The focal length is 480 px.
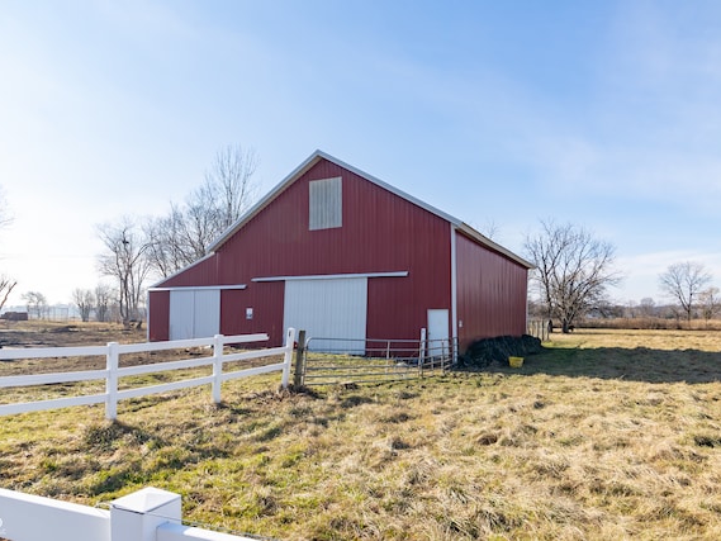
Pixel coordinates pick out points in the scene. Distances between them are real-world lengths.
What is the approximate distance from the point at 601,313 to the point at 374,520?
162ft

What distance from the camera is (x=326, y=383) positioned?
9457 mm

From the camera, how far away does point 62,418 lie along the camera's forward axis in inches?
270

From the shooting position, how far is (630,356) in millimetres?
17504

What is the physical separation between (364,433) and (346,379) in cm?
425

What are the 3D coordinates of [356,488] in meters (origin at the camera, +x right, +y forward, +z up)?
(-0.03, 4.23, -1.91)

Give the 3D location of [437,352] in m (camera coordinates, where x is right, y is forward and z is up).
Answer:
(2.35, 14.61, -2.50)

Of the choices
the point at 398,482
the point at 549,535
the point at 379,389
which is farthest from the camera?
the point at 379,389

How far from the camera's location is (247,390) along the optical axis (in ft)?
28.5

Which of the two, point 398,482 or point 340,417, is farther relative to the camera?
point 340,417

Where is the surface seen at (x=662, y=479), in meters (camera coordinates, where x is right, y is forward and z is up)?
(2.79, 4.39, -1.93)

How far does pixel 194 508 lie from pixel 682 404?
799 centimetres

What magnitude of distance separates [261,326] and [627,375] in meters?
12.2

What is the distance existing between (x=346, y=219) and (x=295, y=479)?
1234 centimetres

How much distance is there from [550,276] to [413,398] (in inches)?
1643

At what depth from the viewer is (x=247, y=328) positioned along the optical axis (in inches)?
733

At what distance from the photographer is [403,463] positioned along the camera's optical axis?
16.1ft

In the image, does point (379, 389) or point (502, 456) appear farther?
point (379, 389)

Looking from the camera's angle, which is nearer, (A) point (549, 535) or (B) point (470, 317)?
(A) point (549, 535)

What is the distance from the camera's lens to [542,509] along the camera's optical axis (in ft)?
12.2

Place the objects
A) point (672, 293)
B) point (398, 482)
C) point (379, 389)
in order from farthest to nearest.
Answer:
point (672, 293) → point (379, 389) → point (398, 482)

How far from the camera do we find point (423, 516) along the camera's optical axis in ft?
12.0

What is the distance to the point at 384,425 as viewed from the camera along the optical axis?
6572 millimetres
